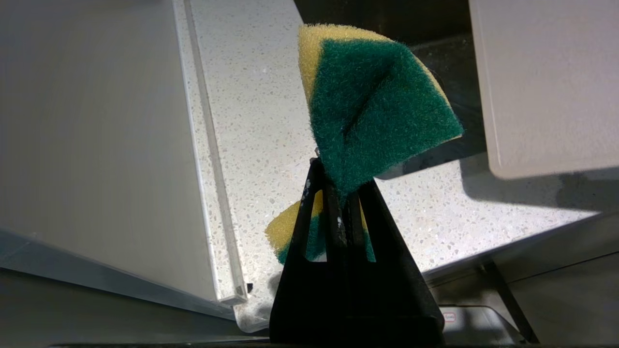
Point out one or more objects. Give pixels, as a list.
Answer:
- counter (252, 145)
- green-and-yellow sponge (377, 106)

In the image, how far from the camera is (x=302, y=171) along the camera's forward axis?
1.126 feet
